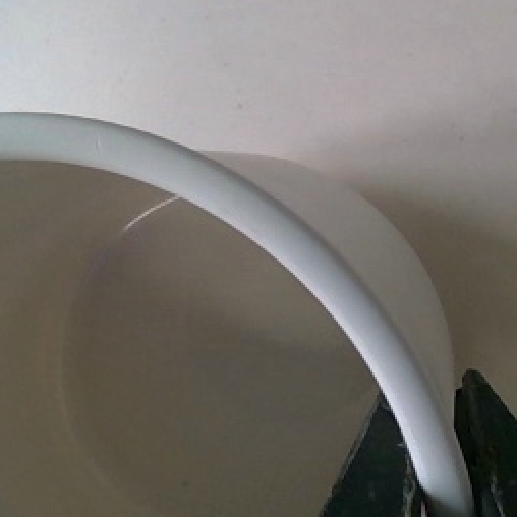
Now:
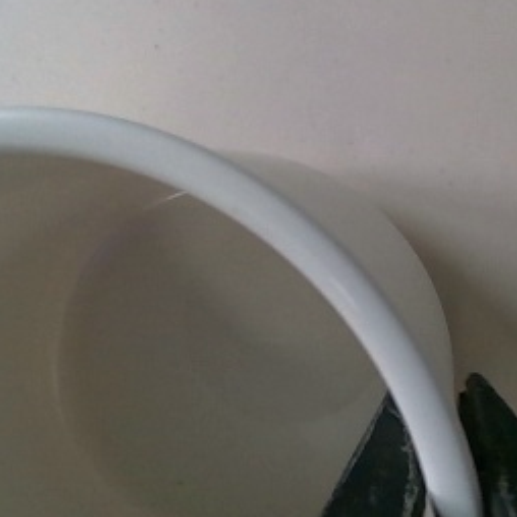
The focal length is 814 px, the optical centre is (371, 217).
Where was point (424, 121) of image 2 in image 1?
[501, 77]
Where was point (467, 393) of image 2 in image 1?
on the gripper
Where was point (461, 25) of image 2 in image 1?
out of view
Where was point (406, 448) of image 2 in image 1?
on the gripper
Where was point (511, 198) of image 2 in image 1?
out of view
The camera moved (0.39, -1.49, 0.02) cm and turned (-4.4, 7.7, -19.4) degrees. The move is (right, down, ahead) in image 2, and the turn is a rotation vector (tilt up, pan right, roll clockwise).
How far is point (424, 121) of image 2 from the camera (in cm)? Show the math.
Same point in image 1: (501, 77)
Lens distortion: small
Corrected for the turn = (501, 77) rotated by (4.4, -7.7, 19.4) degrees = (443, 49)
Shift in y = 49 - 121 = -72 px
Pixels from centre = 49 - 217 = -168 px
Depth = (focal length * move down - pixels from centre * move ahead) / shift = (814 * (-1.49) - (-168) * 0.02) / (-72) = (-1212.86 - (-3.36)) / (-72) = -1209.5 / (-72) = 16.8 cm
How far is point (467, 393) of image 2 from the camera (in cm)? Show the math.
Same point in image 1: it moves with the camera, so can't triangulate
Depth by eye: about 9.4 cm
